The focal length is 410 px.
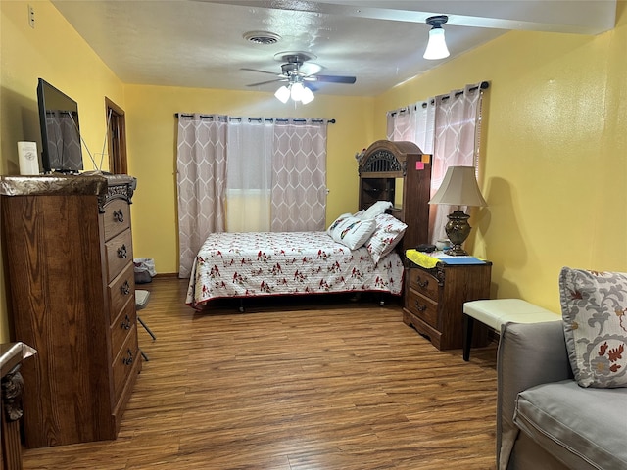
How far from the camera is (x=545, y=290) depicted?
9.23 feet

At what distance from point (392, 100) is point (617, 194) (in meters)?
3.24

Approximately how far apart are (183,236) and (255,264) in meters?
1.79

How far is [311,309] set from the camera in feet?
13.4

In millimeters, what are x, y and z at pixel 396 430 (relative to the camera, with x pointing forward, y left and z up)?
(2129, -431, -1017)

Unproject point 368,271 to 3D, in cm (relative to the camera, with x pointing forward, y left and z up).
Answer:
(409, -55, -37)

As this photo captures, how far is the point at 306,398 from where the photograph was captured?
8.00 ft

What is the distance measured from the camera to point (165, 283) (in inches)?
199

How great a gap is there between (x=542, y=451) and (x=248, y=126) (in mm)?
4690

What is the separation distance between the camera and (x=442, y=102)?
3.86m

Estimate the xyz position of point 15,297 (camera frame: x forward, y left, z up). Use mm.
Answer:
(1861, 1358, -283)

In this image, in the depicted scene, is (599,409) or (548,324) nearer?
(599,409)

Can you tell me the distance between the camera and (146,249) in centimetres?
531

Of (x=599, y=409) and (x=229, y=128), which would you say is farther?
(x=229, y=128)

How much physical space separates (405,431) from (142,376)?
1.69 meters

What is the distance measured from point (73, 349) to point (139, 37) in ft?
8.14

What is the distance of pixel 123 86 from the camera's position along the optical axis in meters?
4.93

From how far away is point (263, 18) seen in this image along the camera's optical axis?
2.83 meters

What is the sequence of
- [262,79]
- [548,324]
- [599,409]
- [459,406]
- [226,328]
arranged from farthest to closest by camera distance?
[262,79] → [226,328] → [459,406] → [548,324] → [599,409]

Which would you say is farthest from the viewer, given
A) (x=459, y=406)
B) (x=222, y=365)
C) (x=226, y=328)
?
(x=226, y=328)

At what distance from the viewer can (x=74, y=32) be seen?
305cm

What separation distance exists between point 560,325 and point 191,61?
12.2 feet

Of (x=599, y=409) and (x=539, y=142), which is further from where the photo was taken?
(x=539, y=142)
